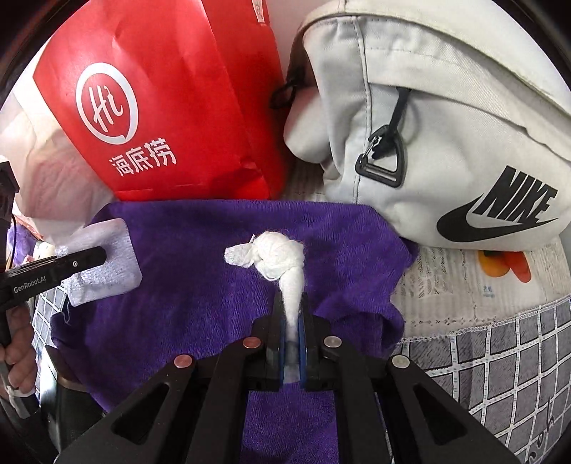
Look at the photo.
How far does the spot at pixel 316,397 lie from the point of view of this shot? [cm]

Estimated at 11.1 cm.

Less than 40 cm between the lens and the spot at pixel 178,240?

yes

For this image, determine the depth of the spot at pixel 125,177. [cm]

I'd estimate 18.1 cm.

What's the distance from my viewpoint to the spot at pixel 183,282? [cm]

Around 17.9 cm.

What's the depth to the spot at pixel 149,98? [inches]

The spot at pixel 149,98 sits about 4.1 in away.

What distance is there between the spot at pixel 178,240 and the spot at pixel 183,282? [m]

roughly 0.049 m

